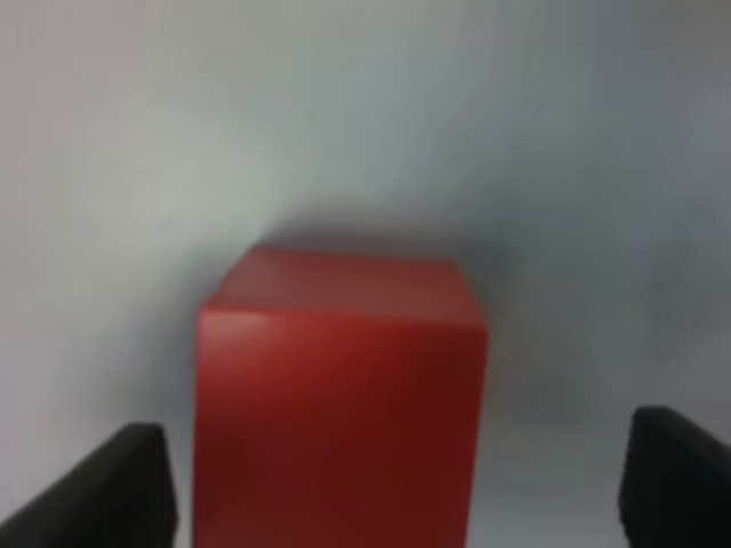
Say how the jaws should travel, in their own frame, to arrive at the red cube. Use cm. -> 1cm left; 3cm up; 1cm back
